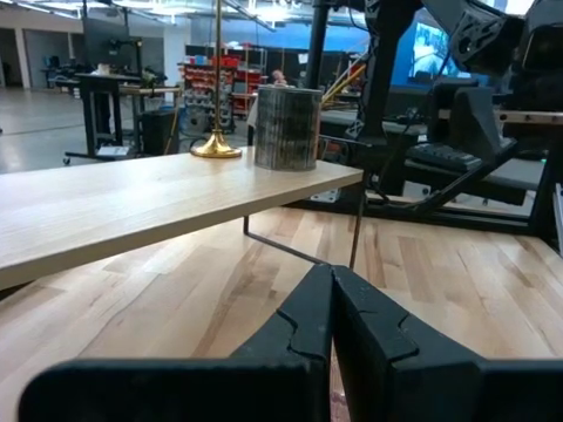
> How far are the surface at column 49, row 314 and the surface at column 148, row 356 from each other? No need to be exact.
~0.12 metres
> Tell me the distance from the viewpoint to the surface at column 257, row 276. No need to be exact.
It's roughly 0.44 metres from the lens.
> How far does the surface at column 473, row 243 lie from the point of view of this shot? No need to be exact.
I'd say 0.57 metres.
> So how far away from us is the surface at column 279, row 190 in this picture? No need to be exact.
I'd say 0.34 metres.
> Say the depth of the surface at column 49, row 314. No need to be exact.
It's about 0.36 metres away.
